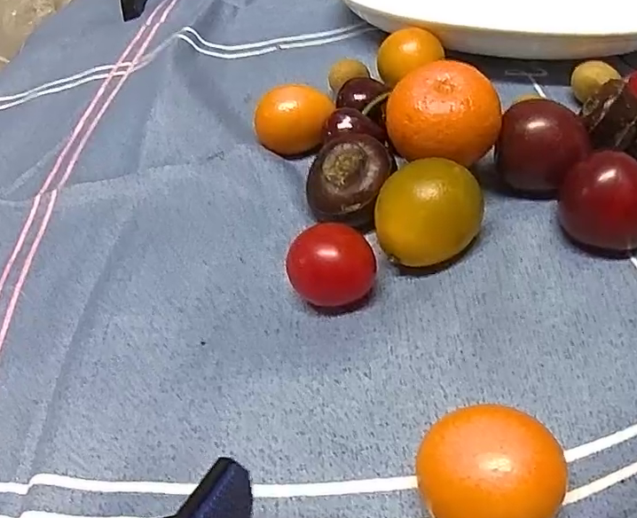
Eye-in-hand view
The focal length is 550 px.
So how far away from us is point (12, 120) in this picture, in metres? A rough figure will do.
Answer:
0.36 metres
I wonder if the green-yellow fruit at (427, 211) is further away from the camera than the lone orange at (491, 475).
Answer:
Yes
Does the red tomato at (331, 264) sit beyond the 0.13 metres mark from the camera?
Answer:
Yes
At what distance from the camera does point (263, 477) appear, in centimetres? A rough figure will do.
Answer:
15 centimetres
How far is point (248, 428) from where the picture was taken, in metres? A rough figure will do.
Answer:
0.17 metres
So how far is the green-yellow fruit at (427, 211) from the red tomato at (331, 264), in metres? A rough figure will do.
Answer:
0.04 metres
